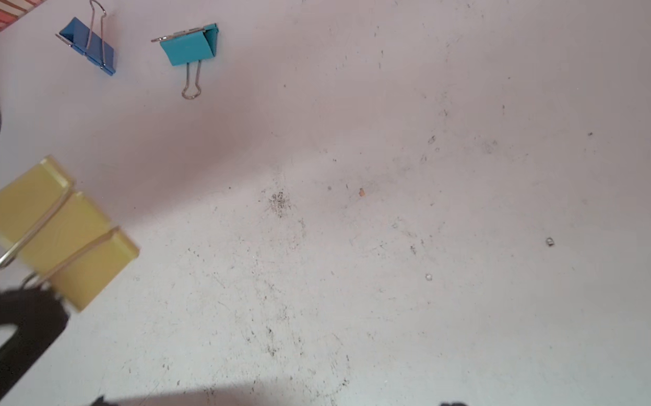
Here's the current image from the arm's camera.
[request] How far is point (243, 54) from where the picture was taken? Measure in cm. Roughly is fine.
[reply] 35 centimetres.
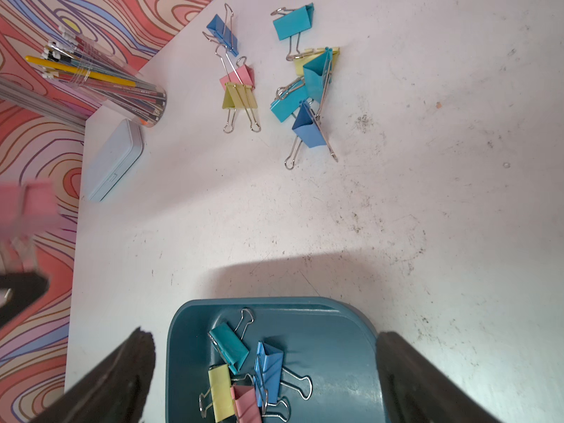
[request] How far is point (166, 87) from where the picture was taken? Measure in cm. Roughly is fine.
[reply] 49 centimetres.
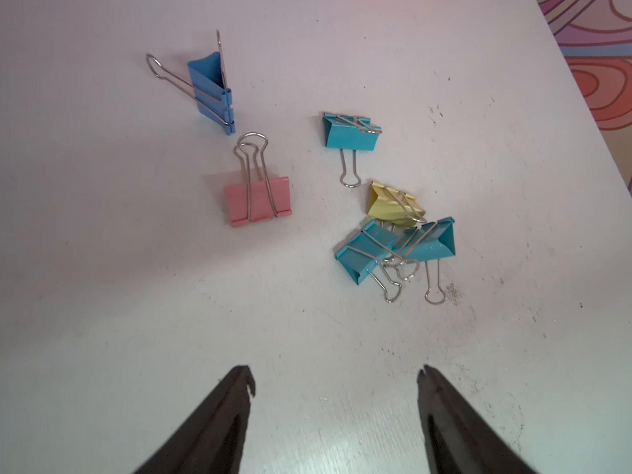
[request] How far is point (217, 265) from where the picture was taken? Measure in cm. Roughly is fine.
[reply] 22 centimetres.
